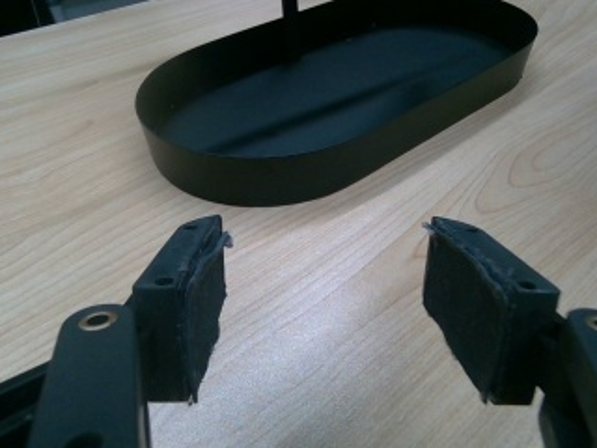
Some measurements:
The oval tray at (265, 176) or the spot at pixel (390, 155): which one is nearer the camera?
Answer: Should be the oval tray at (265, 176).
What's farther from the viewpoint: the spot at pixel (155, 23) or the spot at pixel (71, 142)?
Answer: My answer is the spot at pixel (155, 23).
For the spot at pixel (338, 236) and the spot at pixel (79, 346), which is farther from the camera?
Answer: The spot at pixel (338, 236) sits farther back.
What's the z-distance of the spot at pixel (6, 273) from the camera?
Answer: Close to 0.181 m.
